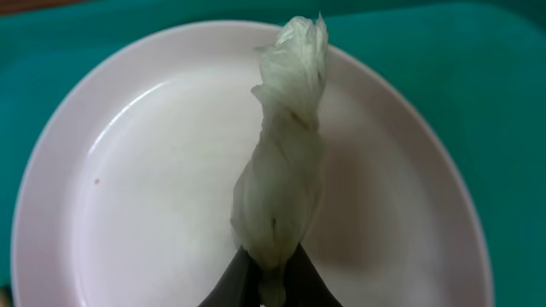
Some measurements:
Q1. Could you estimate how far the twisted white wad at 286,162 is from the camera? (Unit: mm)
A1. 112

Q2. What is the distance between the camera and the surface at 192,177? (Unit: mm)
A2. 127

Q3. How far is the surface at 473,107 located from the surface at 14,116? (Unit: mm)
A3. 236

